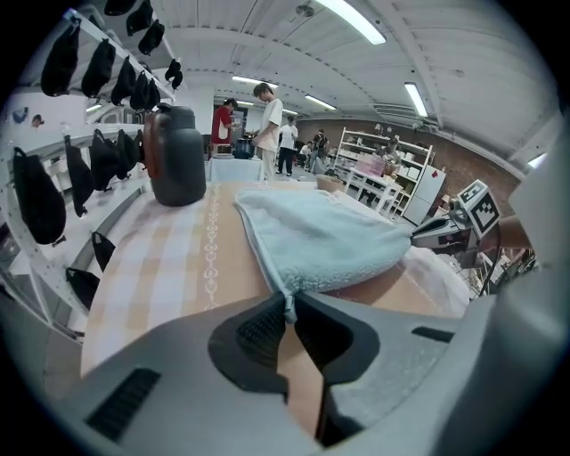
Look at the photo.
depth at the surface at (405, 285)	17.6 centimetres
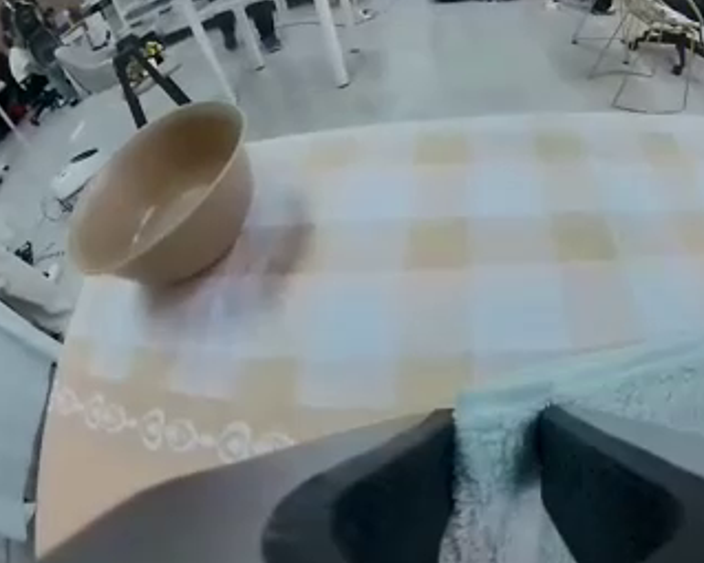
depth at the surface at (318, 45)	226.7 centimetres
